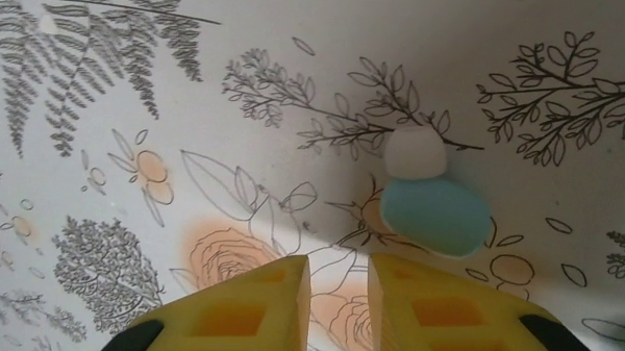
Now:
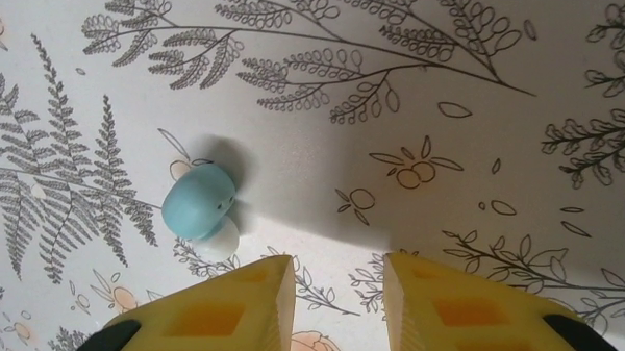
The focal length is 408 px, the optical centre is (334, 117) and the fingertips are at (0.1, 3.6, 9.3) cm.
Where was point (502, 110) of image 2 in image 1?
out of view
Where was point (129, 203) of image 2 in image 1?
[168, 21]
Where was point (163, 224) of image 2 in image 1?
[212, 48]
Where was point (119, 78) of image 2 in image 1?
out of view
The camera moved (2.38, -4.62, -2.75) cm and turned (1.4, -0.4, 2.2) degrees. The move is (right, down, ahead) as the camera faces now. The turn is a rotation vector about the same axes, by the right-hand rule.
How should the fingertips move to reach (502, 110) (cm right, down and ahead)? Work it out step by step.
In image 1: out of view, so can't triangulate
Depth by eye ≈ 7.8 cm
Right of the camera = (x - centre x) × depth / focal length = (502 - 334) × 7.8 / 408 = 3.2 cm
Down from the camera = (y - centre y) × depth / focal length = (110 - 117) × 7.8 / 408 = -0.1 cm
From the fingertips = (right, down, depth) - fingertips = (3.2, -0.1, 7.8) - (0.1, 3.6, 9.3) = (3.1, -3.7, -1.5) cm
Between the fingers? no
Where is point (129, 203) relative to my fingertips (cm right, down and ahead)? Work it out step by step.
In image 1: (168, 21)
Lens distortion: small
Corrected for the turn = (168, 21) rotated by (-1.4, 0.4, -2.2) degrees = (169, 38)
Disparity in y = 38 - 203 = -165 px
Pixels from centre = 38 - 117 = -79 px
Depth = (focal length × move down - pixels from centre × move ahead) / disparity = (408 × (-4.62) - (-79) × (-2.75)) / (-165) = (-1884.96 - 217.25) / (-165) = -2102.21 / (-165) = 12.7 cm
Right of the camera = (x - centre x) × depth / focal length = (129 - 334) × 12.7 / 408 = -6.4 cm
Down from the camera = (y - centre y) × depth / focal length = (203 - 117) × 12.7 / 408 = 2.7 cm
From the fingertips = (right, down, depth) - fingertips = (-6.4, 2.7, 12.7) - (0.1, 3.6, 9.3) = (-6.5, -0.9, 3.4) cm
Between the fingers? no
